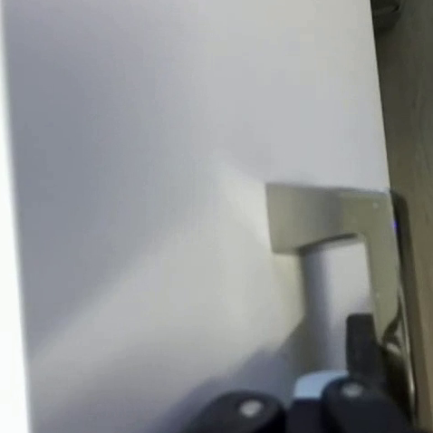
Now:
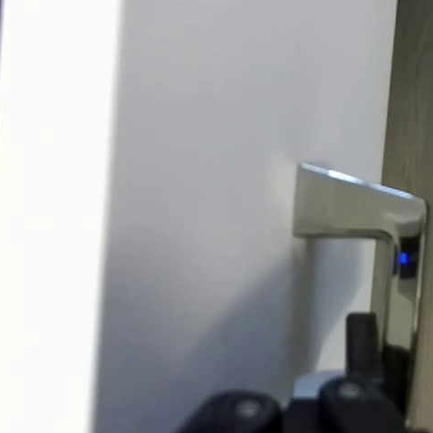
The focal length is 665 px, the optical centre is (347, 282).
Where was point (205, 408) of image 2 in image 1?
on the gripper
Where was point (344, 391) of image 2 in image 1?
on the gripper
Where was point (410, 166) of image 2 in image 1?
out of view
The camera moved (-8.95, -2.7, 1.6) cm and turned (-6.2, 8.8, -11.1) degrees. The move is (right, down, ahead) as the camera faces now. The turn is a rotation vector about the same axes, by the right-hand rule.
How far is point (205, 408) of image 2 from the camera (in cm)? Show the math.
In image 1: it moves with the camera, so can't triangulate
Estimated depth ~ 11.7 cm
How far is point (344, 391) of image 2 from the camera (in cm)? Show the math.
In image 1: it moves with the camera, so can't triangulate
Estimated depth ~ 12.4 cm
